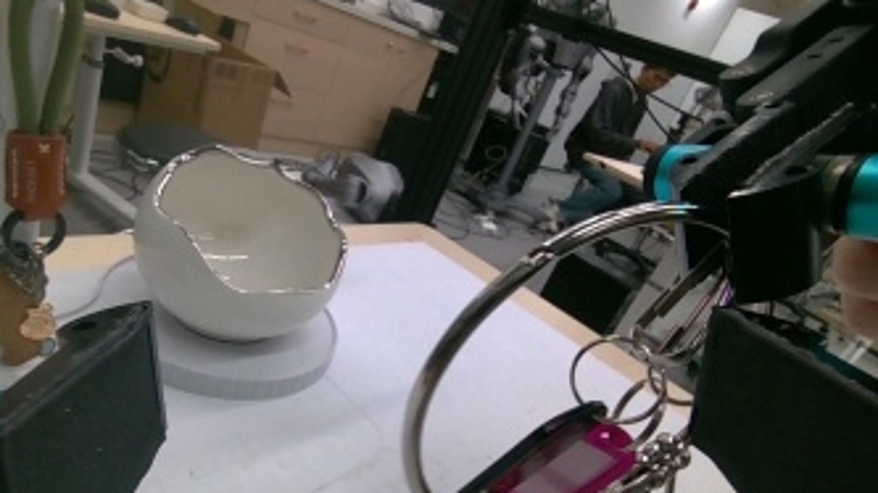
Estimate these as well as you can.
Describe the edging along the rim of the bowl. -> The wavy, uneven rim is edged with a shiny silver line.
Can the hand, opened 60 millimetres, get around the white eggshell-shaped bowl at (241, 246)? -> no
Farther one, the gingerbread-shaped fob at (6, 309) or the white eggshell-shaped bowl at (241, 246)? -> the white eggshell-shaped bowl
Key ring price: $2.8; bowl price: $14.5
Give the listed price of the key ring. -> $2.8
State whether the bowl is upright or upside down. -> Upright, tilted slightly
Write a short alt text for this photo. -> A robot gripper's view of a table with a jagged-rimmed bowl and a large metal key ring, with a person in the room behind.
